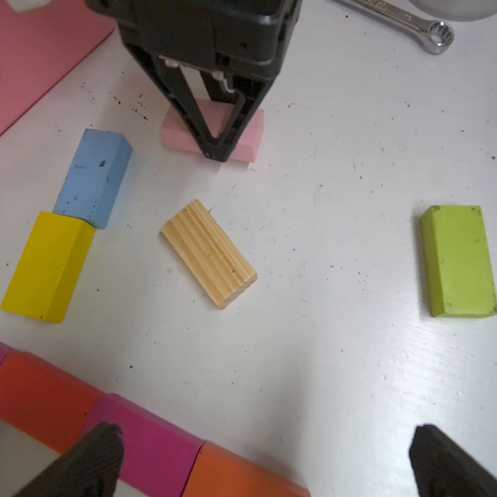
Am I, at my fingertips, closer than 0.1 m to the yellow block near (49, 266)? No.
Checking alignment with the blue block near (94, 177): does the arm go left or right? left
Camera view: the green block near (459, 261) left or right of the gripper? right
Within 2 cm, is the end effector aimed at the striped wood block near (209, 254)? No.
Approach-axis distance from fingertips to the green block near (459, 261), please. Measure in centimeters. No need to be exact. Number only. 9
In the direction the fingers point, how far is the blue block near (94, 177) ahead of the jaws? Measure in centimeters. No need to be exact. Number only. 13
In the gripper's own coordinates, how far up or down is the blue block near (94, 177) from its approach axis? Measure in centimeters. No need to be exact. up by 5
